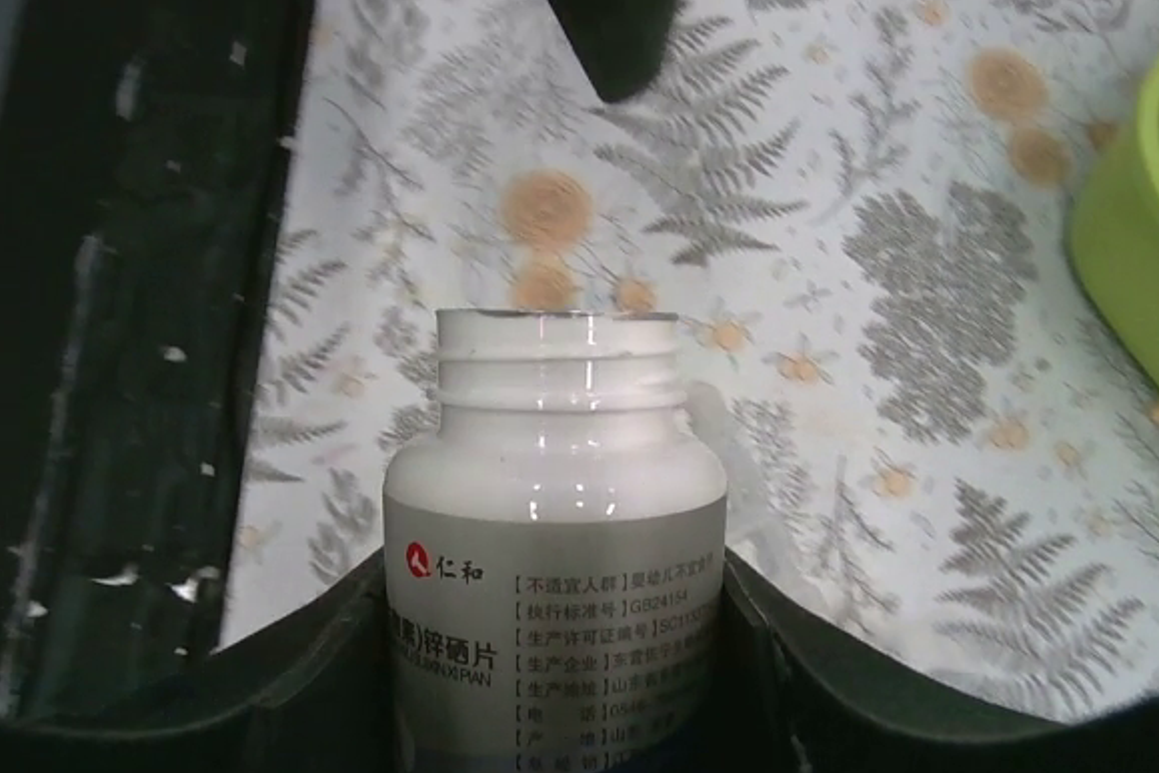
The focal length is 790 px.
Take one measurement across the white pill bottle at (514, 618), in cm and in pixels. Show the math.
Physical size: about 4.5 cm
Endpoints: (391, 618), (715, 618)
Apparent size = 715 - 391 = 324 px
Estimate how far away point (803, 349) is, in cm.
34.1
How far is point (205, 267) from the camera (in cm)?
33.5
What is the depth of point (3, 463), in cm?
30.9
